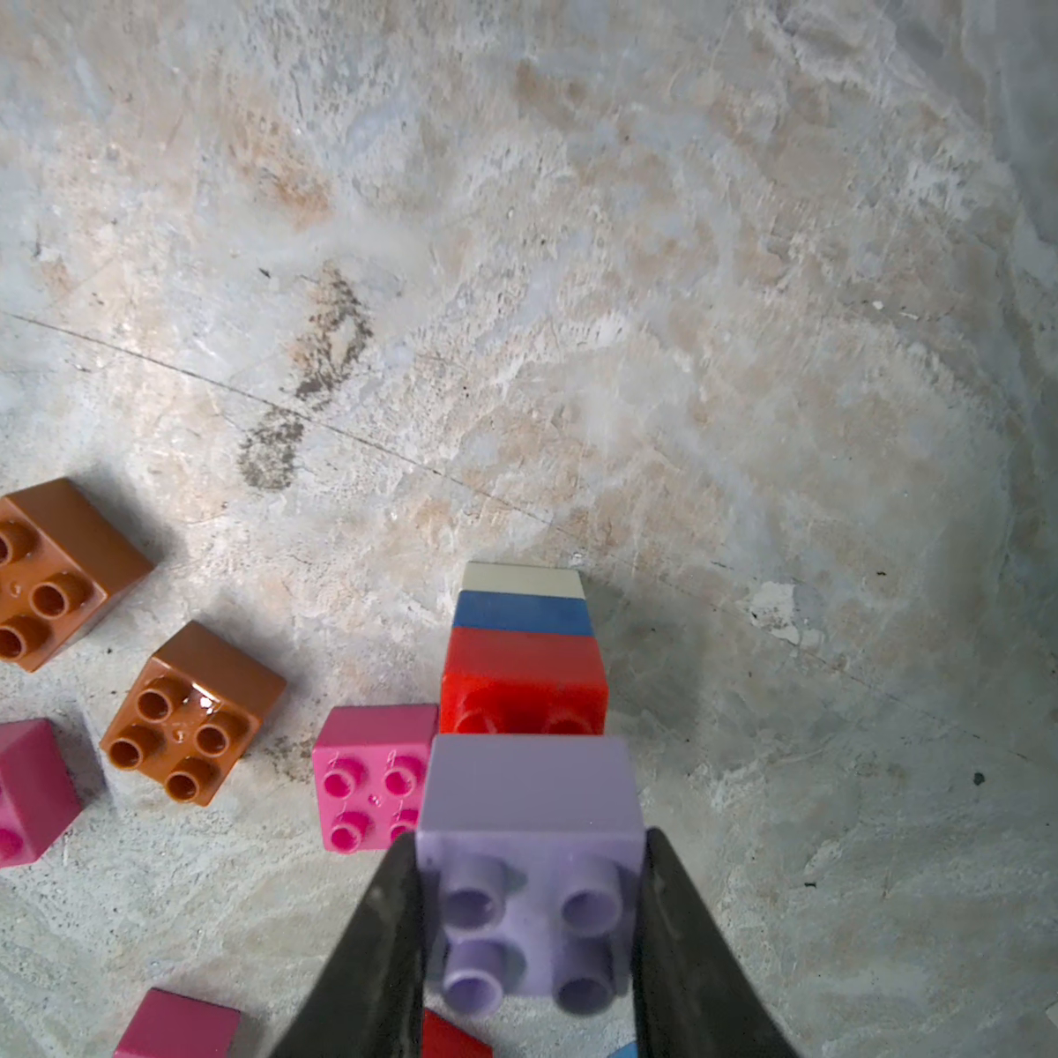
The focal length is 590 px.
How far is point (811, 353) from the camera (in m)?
0.151
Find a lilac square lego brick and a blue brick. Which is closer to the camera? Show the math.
Lilac square lego brick: at (529, 843), depth ≈ 8.3 cm
Blue brick: at (499, 611), depth ≈ 13.7 cm
Compare the depths: 8.3 < 13.7
Closer to the camera: lilac square lego brick
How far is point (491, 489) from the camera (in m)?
0.158
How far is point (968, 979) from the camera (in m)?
0.206
